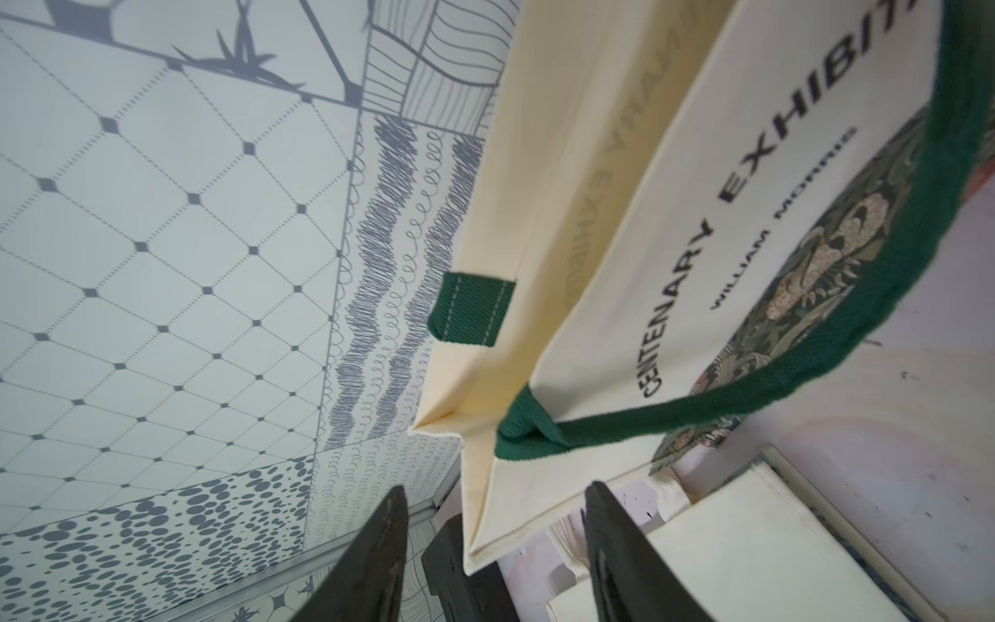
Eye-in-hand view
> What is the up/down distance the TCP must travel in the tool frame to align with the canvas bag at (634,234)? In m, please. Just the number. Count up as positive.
0.058
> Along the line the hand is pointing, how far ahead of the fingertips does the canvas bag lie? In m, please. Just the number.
0.043
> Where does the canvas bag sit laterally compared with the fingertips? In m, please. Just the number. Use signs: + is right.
0.043
